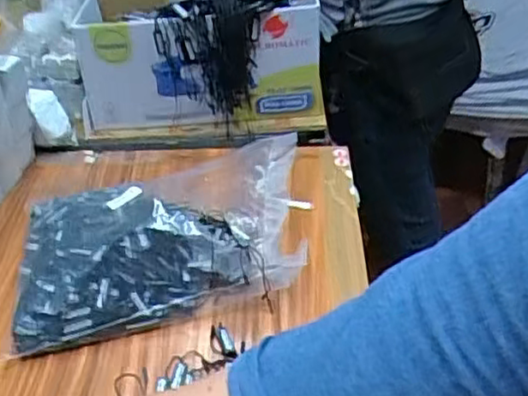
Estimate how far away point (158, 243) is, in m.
0.556
